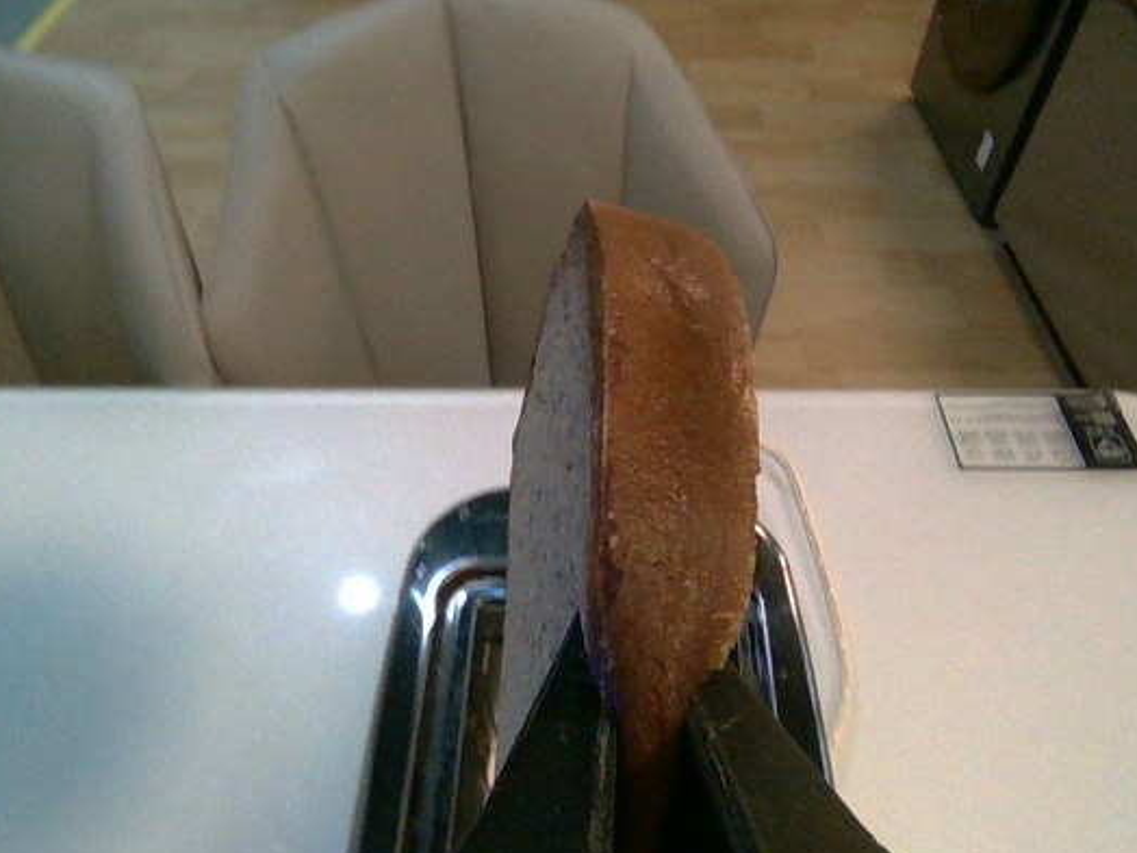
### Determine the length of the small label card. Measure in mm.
132

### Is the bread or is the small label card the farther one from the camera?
small label card

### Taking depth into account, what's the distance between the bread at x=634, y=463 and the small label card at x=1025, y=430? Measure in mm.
623

